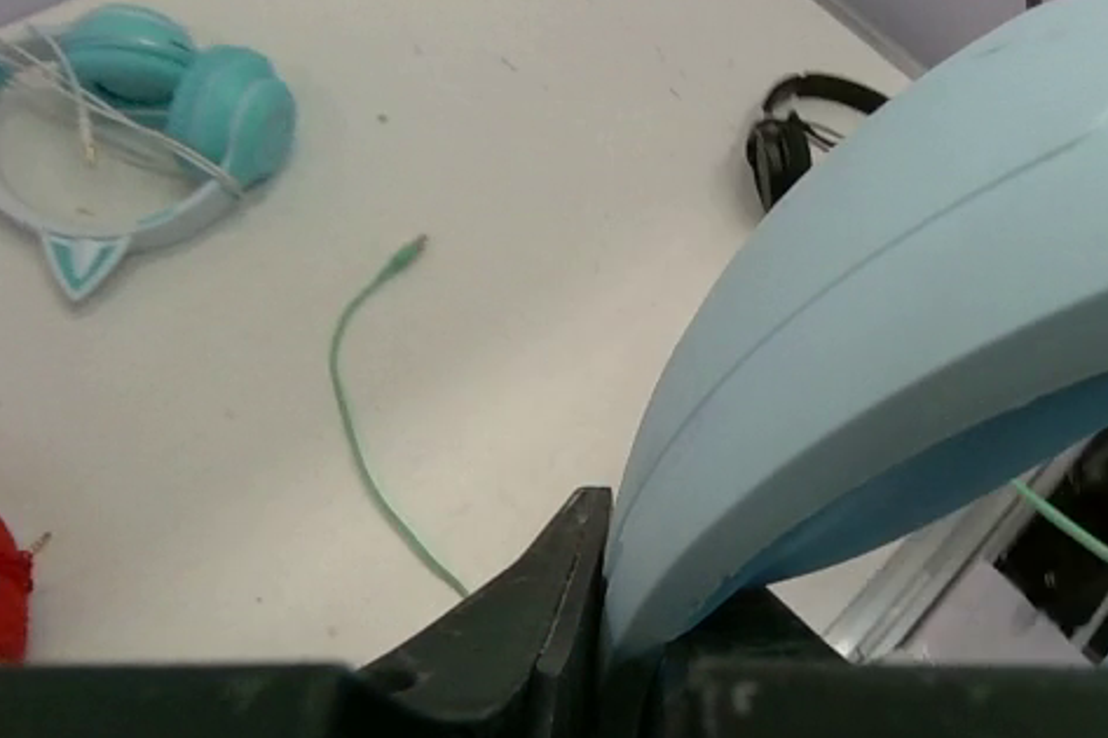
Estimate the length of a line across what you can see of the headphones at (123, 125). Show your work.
Physical size ≈ 14.7 cm
Edges: (59, 32), (196, 230)
Apparent size = √((196 − 59)² + (230 − 32)²) = 241 px
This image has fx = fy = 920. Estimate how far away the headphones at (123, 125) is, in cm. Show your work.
Depth = focal length × physical size / apparent size = 920 × 14.7 / 241 = 56.1 cm
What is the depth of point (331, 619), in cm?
52.2
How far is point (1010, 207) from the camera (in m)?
0.066
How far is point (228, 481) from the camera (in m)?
0.543
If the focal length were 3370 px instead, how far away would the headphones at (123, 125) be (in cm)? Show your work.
Depth = focal length × physical size / apparent size = 3370 × 14.7 / 241 = 205.6 cm
